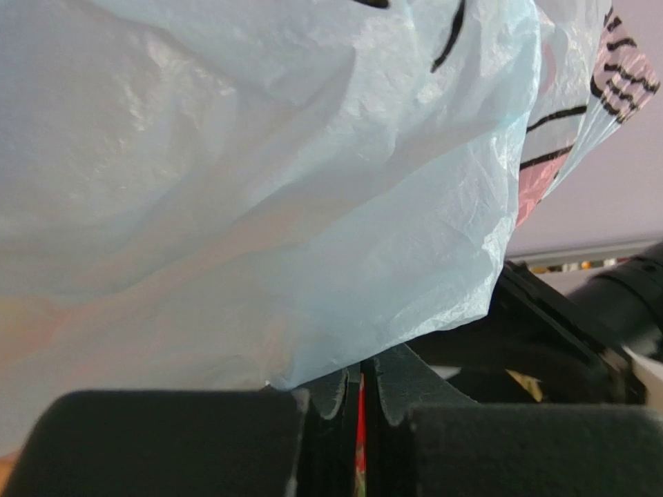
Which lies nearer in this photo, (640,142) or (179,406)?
(179,406)

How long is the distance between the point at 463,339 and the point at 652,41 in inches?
25.63

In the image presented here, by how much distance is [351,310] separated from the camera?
103mm

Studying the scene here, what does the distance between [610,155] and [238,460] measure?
883 mm

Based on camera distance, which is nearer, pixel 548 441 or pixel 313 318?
pixel 548 441

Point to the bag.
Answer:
(227, 176)

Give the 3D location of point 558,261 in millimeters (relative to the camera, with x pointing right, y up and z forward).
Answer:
(496, -28, 942)

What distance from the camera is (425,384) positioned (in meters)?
0.079

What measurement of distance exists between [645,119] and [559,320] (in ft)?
2.275

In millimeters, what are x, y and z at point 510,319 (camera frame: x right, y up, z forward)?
(80, -32, 194)

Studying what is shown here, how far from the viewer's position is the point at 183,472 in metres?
0.030

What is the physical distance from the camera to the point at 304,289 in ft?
0.342

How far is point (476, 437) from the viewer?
0.100ft

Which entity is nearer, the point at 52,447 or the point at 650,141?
the point at 52,447

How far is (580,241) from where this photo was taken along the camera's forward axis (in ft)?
2.943

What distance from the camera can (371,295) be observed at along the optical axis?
102mm

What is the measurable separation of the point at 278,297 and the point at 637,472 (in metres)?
0.085

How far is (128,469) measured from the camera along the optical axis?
3.1 centimetres
